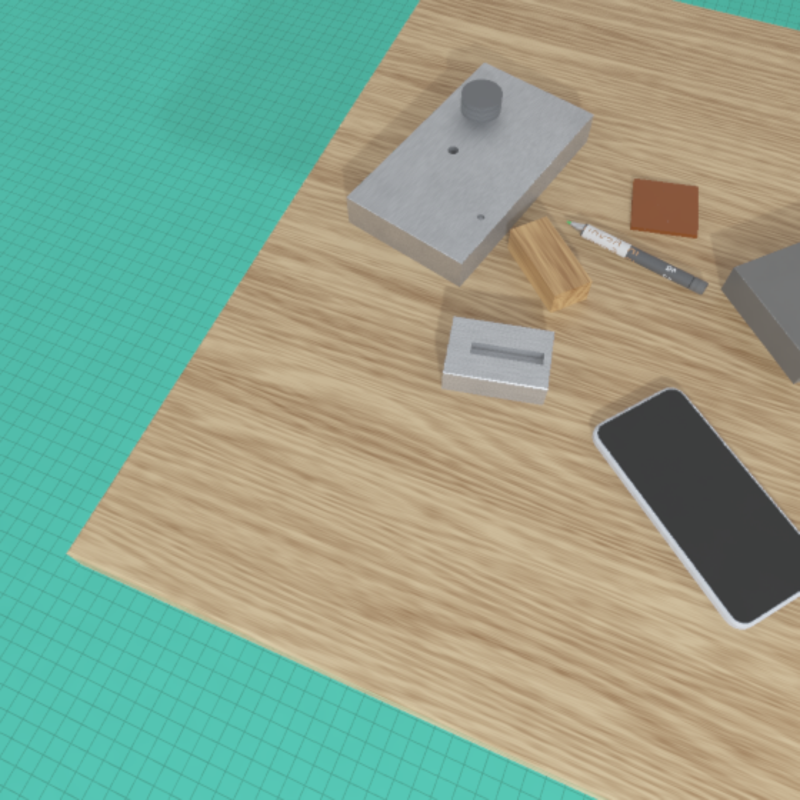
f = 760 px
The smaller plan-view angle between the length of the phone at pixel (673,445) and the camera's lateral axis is 61°.
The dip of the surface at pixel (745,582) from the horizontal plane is 0°.
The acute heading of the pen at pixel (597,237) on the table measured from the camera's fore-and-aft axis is 53°.
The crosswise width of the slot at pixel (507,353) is 10 millimetres.
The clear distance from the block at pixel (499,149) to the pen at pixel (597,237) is 34 millimetres.
